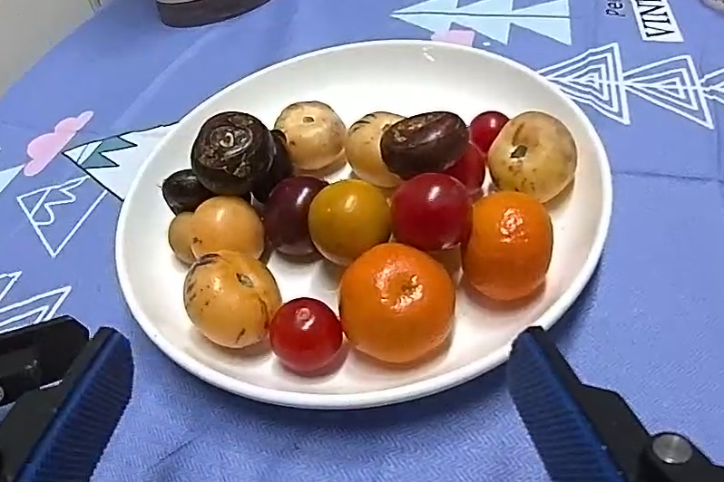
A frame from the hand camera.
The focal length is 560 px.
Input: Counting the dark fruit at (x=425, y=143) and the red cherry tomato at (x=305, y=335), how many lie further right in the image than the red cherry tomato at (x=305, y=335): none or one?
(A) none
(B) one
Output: B
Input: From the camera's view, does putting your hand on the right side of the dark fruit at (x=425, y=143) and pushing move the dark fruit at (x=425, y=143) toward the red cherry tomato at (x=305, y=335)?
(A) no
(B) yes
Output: B
